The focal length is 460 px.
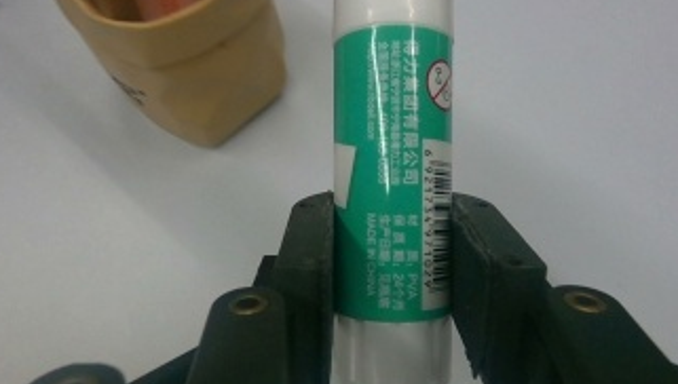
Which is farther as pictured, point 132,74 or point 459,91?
point 459,91

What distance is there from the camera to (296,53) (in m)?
0.23

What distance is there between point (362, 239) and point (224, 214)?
5.00 inches

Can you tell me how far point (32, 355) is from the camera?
17.4 centimetres

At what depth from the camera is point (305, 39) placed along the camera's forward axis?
0.23m

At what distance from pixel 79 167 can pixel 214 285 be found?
85 millimetres

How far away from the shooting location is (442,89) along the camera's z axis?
8.0cm

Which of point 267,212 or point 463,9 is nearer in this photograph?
point 267,212

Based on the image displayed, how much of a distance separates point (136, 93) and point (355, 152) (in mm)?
132

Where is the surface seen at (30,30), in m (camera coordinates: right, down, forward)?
(-0.157, -0.083, 0.239)

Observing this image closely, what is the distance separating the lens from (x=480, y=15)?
9.17 inches

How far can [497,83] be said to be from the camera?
0.708 feet

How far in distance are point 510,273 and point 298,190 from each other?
139 mm

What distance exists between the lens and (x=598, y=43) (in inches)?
8.78

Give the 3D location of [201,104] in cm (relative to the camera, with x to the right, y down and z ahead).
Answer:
(-5.2, -3.3, 17.7)

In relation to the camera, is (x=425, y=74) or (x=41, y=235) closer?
(x=425, y=74)

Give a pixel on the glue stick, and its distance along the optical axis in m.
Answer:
(389, 163), 0.077 m

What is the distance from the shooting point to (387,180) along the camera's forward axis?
3.03 inches
